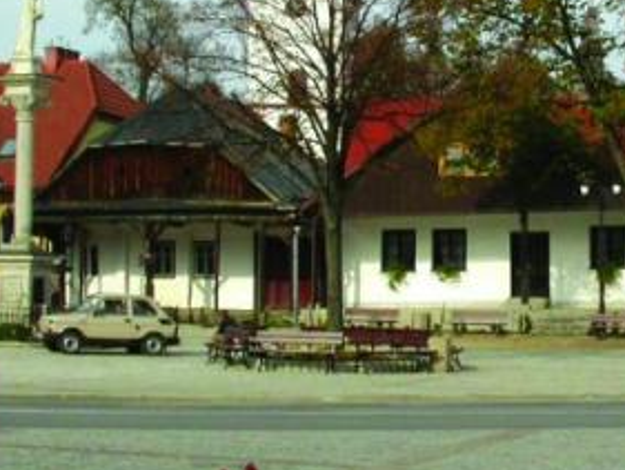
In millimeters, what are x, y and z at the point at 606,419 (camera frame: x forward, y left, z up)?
(27499, -4432, -2790)

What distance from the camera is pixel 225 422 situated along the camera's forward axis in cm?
2683

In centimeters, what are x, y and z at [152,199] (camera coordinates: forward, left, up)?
(6406, 557, 125)

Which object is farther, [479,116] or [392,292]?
[392,292]

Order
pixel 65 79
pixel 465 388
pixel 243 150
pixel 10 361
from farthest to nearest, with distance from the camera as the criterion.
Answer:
pixel 65 79, pixel 243 150, pixel 10 361, pixel 465 388

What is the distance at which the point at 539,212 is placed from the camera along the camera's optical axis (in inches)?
2437

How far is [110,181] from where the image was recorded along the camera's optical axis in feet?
214

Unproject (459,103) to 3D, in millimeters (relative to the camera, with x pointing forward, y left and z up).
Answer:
(54573, -4407, 3939)

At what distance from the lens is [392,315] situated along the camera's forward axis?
60.5m

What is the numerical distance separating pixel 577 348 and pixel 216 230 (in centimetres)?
1808

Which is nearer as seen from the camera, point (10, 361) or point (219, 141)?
point (10, 361)

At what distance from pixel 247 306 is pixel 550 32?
17843 mm

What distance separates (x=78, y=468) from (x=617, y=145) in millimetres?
36430

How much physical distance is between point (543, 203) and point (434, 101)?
717cm

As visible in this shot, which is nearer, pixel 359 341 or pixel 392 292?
pixel 359 341

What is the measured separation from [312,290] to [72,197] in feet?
30.3

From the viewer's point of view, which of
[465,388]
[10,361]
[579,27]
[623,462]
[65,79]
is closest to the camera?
[623,462]

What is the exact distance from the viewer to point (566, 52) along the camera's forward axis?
53.6 meters

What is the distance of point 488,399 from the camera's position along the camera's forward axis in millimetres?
32574

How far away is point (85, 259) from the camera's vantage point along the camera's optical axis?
222ft

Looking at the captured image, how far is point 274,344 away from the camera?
40256 mm

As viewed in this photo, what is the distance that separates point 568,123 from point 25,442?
34.6 metres

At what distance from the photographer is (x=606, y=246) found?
6133 cm
